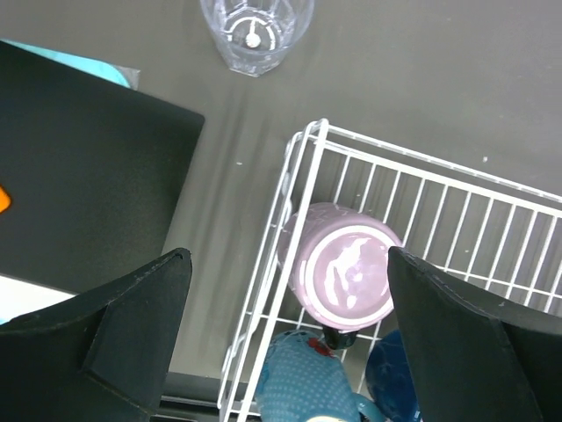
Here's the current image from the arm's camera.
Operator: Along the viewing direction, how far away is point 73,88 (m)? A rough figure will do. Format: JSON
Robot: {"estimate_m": 0.31}
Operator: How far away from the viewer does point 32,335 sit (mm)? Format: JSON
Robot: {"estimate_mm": 60}
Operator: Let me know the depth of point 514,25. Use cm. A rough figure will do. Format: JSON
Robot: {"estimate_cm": 38}
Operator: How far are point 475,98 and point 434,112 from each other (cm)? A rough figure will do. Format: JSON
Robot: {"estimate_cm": 5}
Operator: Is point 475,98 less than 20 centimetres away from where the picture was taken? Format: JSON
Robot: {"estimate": false}
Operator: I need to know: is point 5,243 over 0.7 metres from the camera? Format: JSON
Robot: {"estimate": false}
